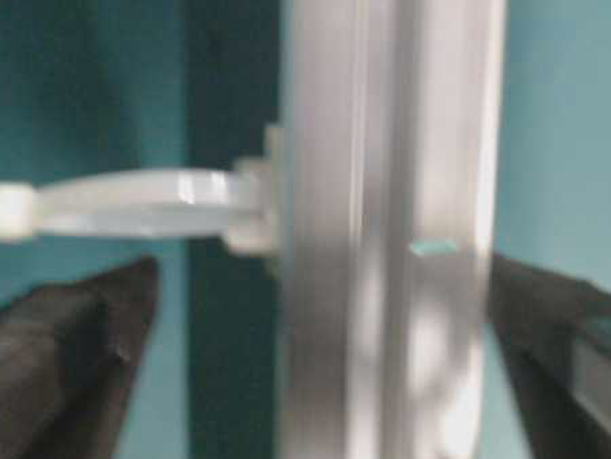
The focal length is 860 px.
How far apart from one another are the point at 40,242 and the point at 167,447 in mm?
53

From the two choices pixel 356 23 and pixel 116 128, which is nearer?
pixel 356 23

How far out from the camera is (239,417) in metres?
0.192

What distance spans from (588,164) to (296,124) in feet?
0.316

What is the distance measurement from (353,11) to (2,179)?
0.342ft

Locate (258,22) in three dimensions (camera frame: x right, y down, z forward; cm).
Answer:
(-1.0, -4.3, 17.8)

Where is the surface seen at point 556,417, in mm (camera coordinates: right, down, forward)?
(36, 27, 123)

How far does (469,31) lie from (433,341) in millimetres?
52

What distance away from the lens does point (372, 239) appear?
0.417ft

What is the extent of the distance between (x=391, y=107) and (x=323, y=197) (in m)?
0.020

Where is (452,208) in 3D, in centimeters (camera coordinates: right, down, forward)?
(2.1, -0.3, 12.3)

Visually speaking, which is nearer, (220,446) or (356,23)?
(356,23)

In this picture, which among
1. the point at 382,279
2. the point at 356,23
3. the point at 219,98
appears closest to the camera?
the point at 356,23

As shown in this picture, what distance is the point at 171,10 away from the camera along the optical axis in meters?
0.178

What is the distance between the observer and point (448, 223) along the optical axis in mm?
125

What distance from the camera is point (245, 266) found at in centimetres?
18.6

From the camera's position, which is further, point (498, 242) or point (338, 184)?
point (498, 242)

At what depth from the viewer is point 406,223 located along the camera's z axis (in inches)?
4.68

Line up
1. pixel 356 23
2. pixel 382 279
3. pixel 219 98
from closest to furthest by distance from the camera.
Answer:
pixel 356 23 < pixel 382 279 < pixel 219 98

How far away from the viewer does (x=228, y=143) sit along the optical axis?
0.595 ft

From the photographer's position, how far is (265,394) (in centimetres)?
19.1

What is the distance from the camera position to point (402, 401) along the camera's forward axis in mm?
122
